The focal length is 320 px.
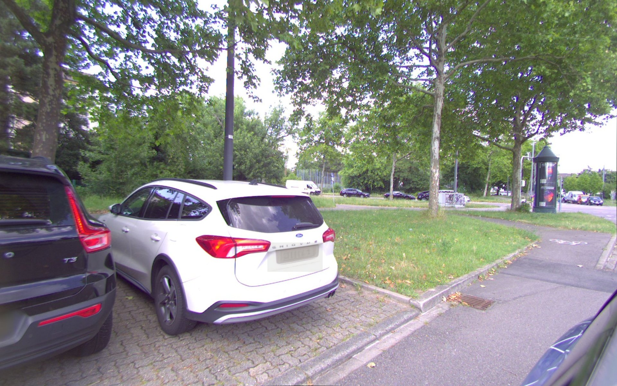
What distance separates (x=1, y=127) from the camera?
808 inches

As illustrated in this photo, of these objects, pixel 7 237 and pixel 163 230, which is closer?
pixel 7 237

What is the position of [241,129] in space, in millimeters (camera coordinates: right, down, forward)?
(-5441, -4956, 27650)

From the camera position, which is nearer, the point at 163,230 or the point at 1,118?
the point at 163,230

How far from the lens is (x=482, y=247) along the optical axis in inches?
284

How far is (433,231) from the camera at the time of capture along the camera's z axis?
9279mm

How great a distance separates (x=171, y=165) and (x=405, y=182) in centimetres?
5356

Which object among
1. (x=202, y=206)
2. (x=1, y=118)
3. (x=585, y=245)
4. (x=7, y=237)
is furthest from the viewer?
(x=1, y=118)

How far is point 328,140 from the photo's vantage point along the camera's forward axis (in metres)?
44.0

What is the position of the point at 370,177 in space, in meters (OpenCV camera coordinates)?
(13.02, -2.28, 63.18)

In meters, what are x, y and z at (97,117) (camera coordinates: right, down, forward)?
(-8.79, -2.91, 13.56)

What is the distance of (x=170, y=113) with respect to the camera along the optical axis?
39.4ft

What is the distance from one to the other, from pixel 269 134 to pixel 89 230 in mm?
26580

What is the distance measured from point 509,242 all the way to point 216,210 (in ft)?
26.7

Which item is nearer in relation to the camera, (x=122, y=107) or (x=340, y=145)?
(x=122, y=107)

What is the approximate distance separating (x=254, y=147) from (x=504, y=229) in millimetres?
18498

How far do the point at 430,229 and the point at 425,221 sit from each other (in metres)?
1.97

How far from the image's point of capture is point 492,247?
725 cm

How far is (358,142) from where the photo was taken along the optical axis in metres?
40.4

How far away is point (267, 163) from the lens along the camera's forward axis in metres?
27.9

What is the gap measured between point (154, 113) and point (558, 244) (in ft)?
47.8

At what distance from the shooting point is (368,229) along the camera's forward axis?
367 inches

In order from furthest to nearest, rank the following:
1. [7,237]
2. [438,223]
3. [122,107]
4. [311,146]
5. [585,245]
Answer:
1. [311,146]
2. [122,107]
3. [438,223]
4. [585,245]
5. [7,237]
